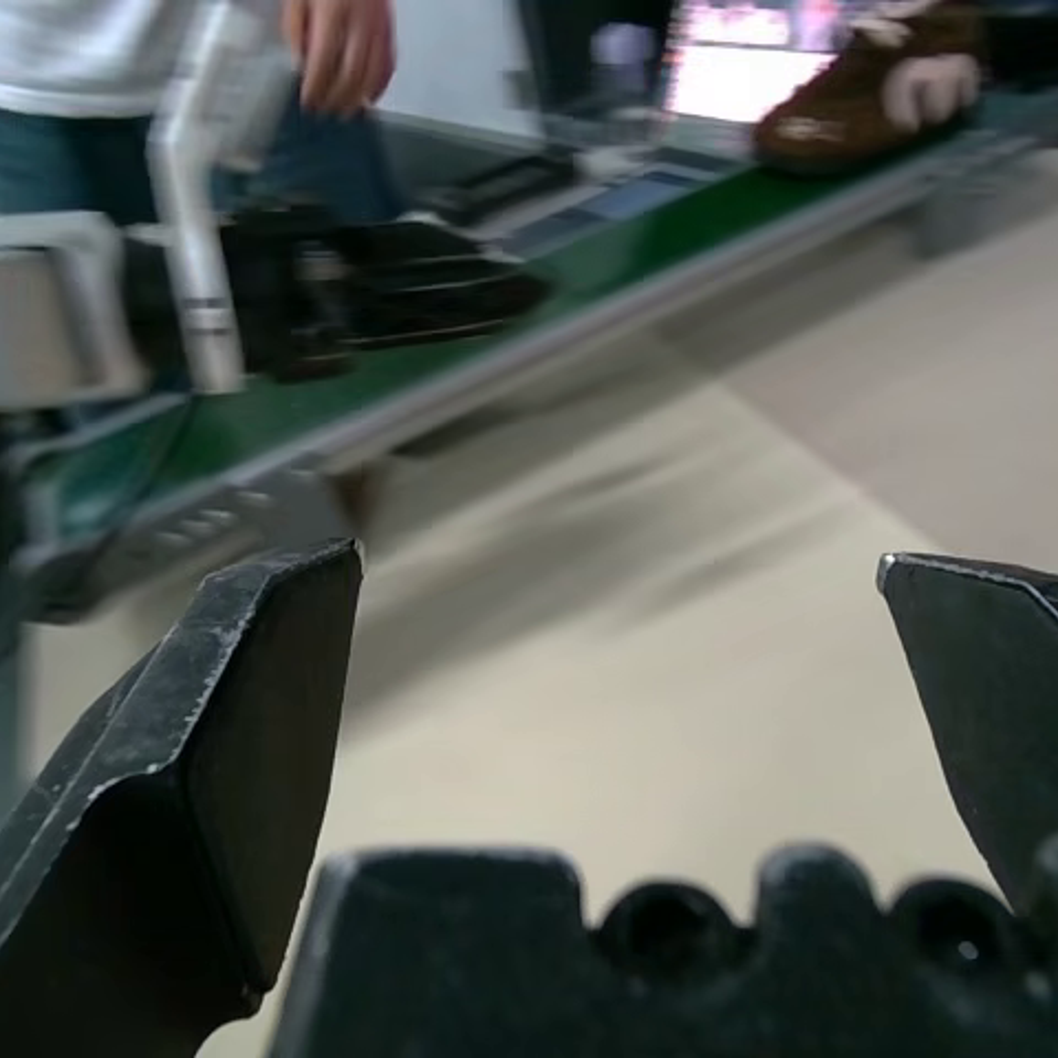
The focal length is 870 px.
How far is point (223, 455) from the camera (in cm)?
38.3
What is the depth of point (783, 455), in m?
0.44
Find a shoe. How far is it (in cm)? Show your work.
Position in the image: (904, 78)
Endpoints: (754, 133), (985, 39)
Apparent span = sqrt((985 - 754)^2 + (133 - 39)^2) = 249 px
Real span: about 15.0 cm
Depth = focal length * real span / apparent span = 870 * 15.0 / 249 = 52.4 cm
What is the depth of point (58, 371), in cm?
29.9
